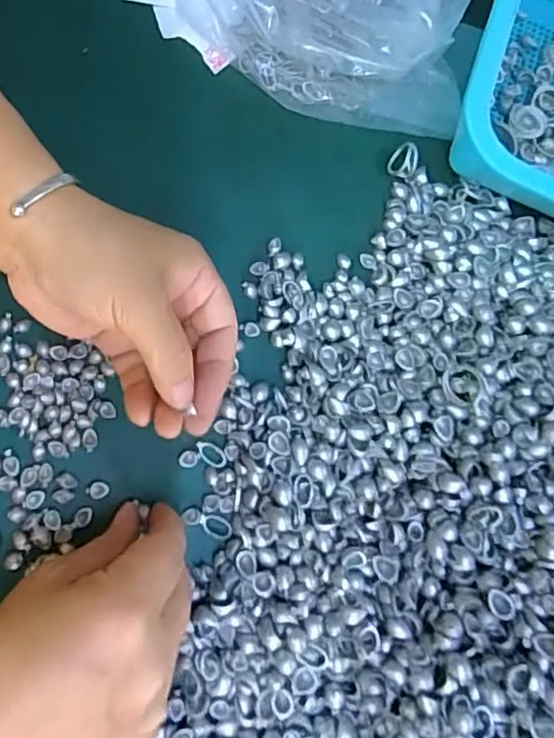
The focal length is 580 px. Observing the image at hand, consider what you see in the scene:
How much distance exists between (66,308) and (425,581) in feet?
0.726

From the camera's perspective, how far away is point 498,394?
0.342 m

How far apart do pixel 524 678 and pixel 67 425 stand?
0.757 feet

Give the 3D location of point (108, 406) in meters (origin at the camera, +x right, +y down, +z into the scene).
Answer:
(-0.091, 0.018, 0.311)

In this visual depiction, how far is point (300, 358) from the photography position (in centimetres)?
33.5

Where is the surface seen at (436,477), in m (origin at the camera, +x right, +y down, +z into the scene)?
(0.075, 0.047, 0.338)

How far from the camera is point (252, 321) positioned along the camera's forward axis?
13.04 inches

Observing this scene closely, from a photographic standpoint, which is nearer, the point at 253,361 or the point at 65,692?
the point at 65,692

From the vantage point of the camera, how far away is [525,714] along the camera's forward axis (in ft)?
1.061

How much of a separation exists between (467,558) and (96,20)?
35.3 cm

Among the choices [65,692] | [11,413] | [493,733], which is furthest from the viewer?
[493,733]

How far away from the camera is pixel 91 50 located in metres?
0.308

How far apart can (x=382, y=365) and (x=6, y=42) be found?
0.295m

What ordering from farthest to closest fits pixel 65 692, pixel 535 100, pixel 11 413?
1. pixel 535 100
2. pixel 11 413
3. pixel 65 692

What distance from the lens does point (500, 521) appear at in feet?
1.079

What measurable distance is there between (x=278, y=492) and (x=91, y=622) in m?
0.112

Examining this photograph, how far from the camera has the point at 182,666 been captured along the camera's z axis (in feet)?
1.053

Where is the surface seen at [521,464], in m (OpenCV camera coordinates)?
(0.116, 0.039, 0.338)

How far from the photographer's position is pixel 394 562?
33.3cm

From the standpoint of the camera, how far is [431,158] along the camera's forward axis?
1.172 feet

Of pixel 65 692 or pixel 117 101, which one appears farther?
pixel 117 101

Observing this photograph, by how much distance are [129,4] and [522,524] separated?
355 mm

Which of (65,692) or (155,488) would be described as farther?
(155,488)
